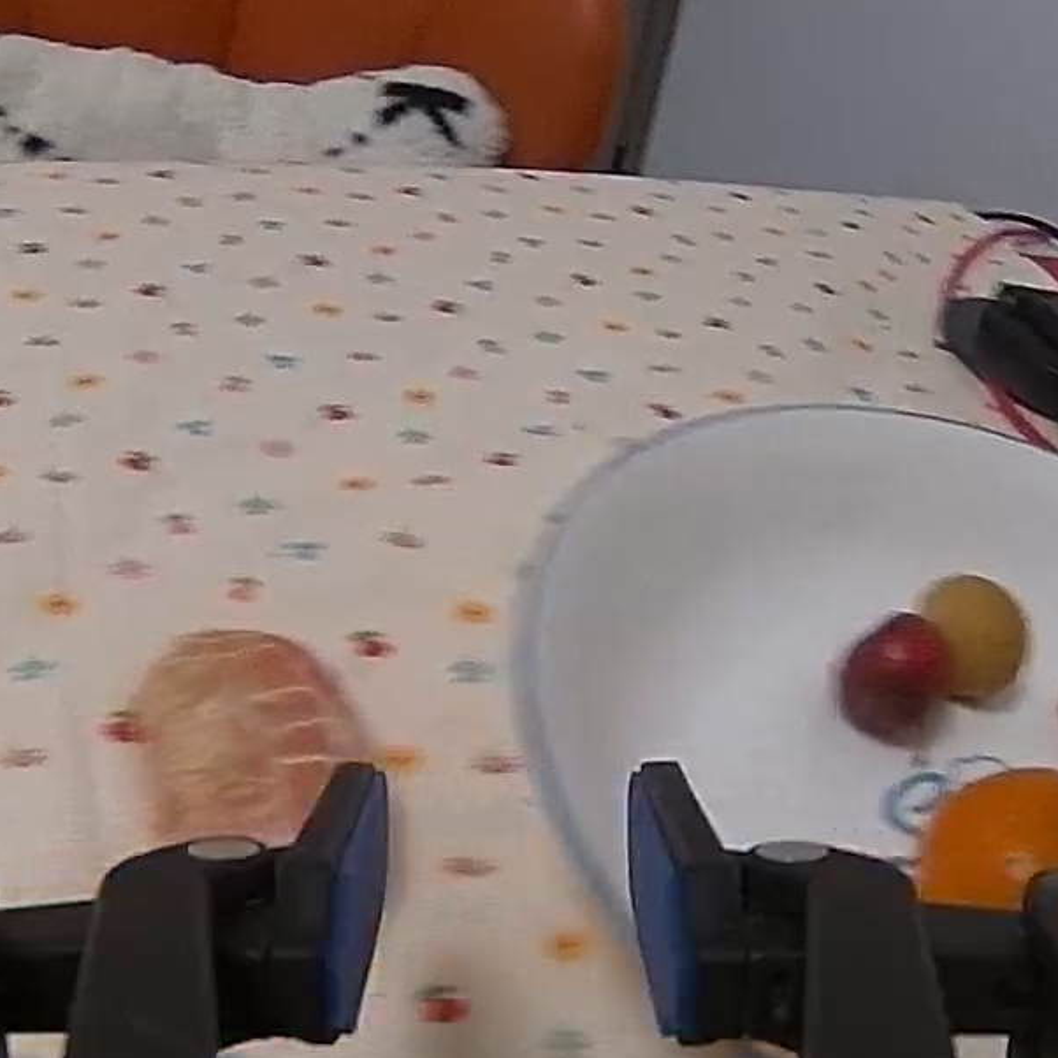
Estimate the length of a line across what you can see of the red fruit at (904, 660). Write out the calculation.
True size ≈ 2.6 cm
Opposite edges: (858, 728), (931, 622)
Size in the image = √((931 − 858)² + (728 − 622)²) = 129 px
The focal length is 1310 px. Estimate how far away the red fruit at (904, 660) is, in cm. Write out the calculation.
Depth = focal length × true size / size in the image = 1310 × 2.6 / 129 = 26.4 cm
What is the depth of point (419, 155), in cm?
63.8
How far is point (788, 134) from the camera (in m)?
1.523
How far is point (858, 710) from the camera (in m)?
0.257
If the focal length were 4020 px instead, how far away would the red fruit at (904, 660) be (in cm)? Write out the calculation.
Depth = focal length × true size / size in the image = 4020 × 2.6 / 129 = 81.0 cm
